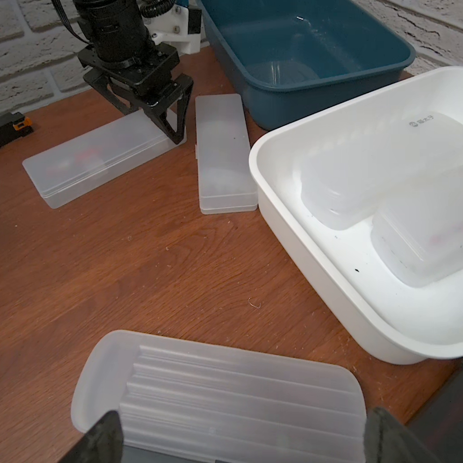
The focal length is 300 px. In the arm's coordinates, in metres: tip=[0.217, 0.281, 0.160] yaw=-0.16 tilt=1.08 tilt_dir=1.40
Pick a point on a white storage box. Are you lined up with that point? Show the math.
White storage box: pixel (439, 320)
Spot straight below the gripper: (242, 458)
Gap right in the picture ~ 0.179 m
Gap up in the picture ~ 0.103 m
Picture right, in the arm's axes = (cos(yaw), sin(yaw)) = (cos(-0.16), sin(-0.16)) = (0.987, -0.159)
Picture up, in the arm's axes = (-sin(yaw), cos(yaw)) = (0.159, 0.987)
Move = gap right * picture right + gap up * picture up = 0.179 * (0.987, -0.159) + 0.103 * (0.159, 0.987) = (0.193, 0.073) m
Goal = tip + move = (0.217, 0.281) + (0.193, 0.073) = (0.410, 0.354) m
Distance to move = sqrt(0.193**2 + 0.073**2) = 0.206 m
Lined up (within 0.02 m)? 0.206 >= 0.02, so no
